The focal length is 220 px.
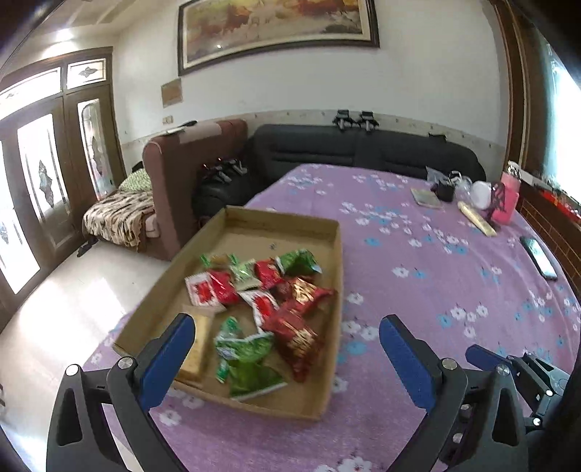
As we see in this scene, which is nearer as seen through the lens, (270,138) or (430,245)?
(430,245)

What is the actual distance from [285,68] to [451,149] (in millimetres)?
1430

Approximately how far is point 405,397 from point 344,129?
5.283 feet

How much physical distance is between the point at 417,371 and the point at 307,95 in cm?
189.7

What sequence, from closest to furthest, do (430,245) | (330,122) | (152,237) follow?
(430,245), (152,237), (330,122)

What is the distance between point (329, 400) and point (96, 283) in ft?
6.757

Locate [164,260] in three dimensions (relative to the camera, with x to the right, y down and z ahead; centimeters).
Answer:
(-93.5, 7.9, 152.4)

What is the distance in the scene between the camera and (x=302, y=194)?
0.533m

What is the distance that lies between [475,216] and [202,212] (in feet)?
4.618

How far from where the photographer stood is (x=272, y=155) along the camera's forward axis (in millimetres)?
1570

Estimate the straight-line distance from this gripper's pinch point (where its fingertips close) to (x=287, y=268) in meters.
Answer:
0.142

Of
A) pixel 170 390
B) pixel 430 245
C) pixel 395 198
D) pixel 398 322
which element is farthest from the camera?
pixel 395 198

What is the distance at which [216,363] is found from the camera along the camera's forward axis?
7.48 inches

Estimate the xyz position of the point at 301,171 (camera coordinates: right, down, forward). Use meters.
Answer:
(0.047, -0.254, 0.688)

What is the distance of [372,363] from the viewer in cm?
19.0

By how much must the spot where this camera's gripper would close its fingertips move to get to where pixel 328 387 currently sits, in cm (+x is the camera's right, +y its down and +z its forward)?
(3.2, 6.9, 1.4)

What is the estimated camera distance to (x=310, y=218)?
360mm

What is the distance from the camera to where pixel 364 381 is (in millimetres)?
176

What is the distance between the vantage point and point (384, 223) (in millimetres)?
411

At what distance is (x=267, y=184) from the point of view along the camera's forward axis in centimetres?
162.4

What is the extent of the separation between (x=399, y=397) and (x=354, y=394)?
4.5cm

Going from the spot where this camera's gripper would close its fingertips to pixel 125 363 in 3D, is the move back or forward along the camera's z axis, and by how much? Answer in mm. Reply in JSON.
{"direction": "back", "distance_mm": 72}

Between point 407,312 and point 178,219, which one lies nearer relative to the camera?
point 407,312

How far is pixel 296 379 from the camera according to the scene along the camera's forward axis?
0.179m

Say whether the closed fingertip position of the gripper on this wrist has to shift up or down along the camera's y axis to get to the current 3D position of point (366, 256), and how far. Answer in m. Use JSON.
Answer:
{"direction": "up", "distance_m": 0.024}

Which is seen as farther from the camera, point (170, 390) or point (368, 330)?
point (368, 330)

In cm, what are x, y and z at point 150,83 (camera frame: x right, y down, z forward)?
(-159.0, -194.2, 167.2)
